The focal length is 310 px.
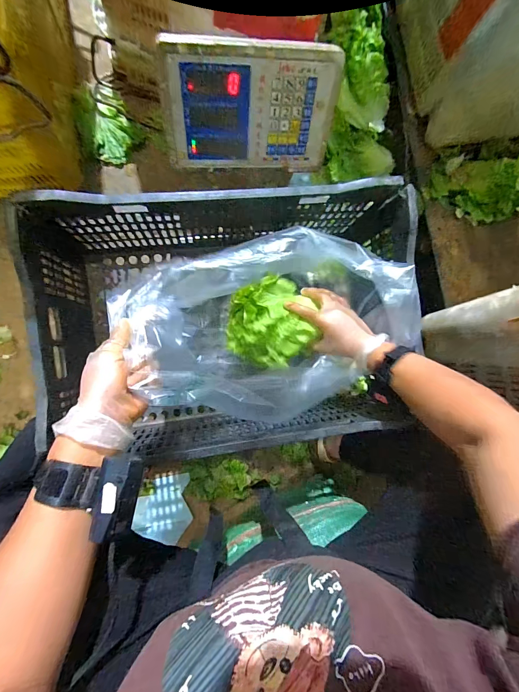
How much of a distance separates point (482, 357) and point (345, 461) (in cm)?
34.4

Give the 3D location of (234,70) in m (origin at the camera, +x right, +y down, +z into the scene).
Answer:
(-0.032, -0.350, 0.397)

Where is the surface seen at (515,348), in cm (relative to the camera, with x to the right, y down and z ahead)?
(38.0, 0.4, 46.4)

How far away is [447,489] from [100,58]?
109.3 cm

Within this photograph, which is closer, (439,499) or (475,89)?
(439,499)

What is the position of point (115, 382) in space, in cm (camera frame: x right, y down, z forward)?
(-14.5, 3.7, 31.5)

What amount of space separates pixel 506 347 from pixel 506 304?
66mm

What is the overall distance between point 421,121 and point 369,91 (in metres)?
0.150

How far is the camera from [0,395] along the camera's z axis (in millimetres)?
700

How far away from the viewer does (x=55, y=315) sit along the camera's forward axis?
1.618 feet

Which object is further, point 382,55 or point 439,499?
point 382,55

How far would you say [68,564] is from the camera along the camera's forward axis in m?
0.273

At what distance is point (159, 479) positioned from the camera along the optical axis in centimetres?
74.6

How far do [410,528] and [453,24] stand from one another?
0.847 meters

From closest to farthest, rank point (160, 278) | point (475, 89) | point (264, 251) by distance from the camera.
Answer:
point (160, 278) → point (264, 251) → point (475, 89)

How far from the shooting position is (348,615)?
0.199m

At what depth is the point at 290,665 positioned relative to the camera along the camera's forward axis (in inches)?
7.41

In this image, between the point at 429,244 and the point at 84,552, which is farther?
the point at 429,244

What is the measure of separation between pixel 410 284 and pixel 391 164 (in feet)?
1.655

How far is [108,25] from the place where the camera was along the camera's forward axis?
0.642 metres

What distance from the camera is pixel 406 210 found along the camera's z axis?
0.501 metres

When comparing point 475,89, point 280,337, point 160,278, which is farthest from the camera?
point 475,89

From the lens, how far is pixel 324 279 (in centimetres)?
69.5
